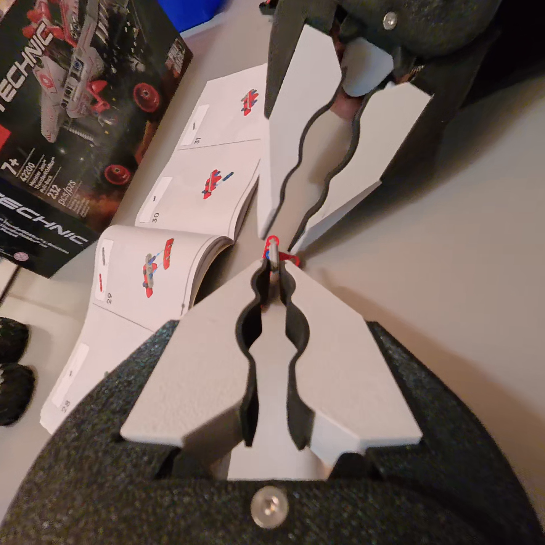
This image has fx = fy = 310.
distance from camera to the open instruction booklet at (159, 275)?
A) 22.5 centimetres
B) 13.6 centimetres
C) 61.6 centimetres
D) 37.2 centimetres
A)
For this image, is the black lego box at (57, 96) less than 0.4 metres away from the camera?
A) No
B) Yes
B)
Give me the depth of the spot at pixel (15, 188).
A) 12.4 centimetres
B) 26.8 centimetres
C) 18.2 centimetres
B)
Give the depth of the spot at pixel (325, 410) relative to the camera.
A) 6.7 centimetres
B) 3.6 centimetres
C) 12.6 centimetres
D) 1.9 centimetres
A)
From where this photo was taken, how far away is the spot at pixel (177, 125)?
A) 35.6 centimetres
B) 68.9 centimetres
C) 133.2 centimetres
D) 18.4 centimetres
A)
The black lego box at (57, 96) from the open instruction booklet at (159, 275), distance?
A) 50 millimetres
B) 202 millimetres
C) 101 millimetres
B)
